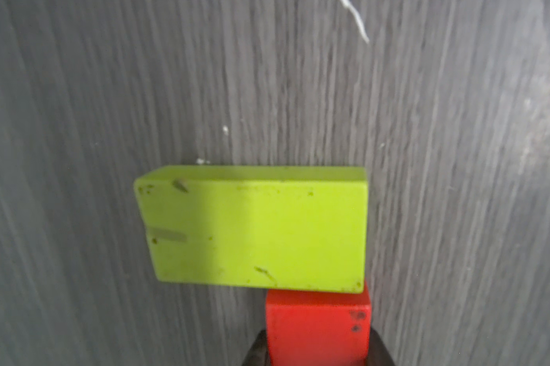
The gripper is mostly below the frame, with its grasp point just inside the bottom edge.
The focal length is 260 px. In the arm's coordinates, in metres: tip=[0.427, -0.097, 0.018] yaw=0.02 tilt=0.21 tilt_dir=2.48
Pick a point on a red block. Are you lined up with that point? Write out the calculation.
Red block: at (317, 350)
Where the gripper would land: (313, 346)
Gap right in the image ≈ 0.004 m
Gap up in the image ≈ 0.015 m
Image right, in the arm's axes = (cos(yaw), sin(yaw)) = (cos(0.02), sin(0.02)) = (1.000, 0.020)
Image up, in the arm's axes = (-sin(yaw), cos(yaw)) = (-0.020, 1.000)
Move = gap right × image right + gap up × image up = 0.004 × (1.000, 0.020) + 0.015 × (-0.020, 1.000) = (0.004, 0.015) m
Target = tip + move = (0.427, -0.097) + (0.004, 0.015) = (0.431, -0.082) m
Distance to move = √(0.004² + 0.015²) = 0.016 m
Lined up (within 0.02 m)? 0.016 < 0.02, so yes
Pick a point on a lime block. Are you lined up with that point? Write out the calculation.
Lime block: at (255, 227)
Where the gripper would land: (313, 346)
Gap right in the image ≈ -0.012 m
Gap up in the image ≈ 0.051 m
Image right, in the arm's axes = (cos(yaw), sin(yaw)) = (cos(0.02), sin(0.02)) = (1.000, 0.020)
Image up, in the arm's axes = (-sin(yaw), cos(yaw)) = (-0.020, 1.000)
Move = gap right × image right + gap up × image up = -0.012 × (1.000, 0.020) + 0.051 × (-0.020, 1.000) = (-0.013, 0.051) m
Target = tip + move = (0.427, -0.097) + (-0.013, 0.051) = (0.414, -0.046) m
Distance to move = √((-0.013)² + 0.051²) = 0.053 m
Lined up (within 0.02 m)? 0.053 ≥ 0.02, so no
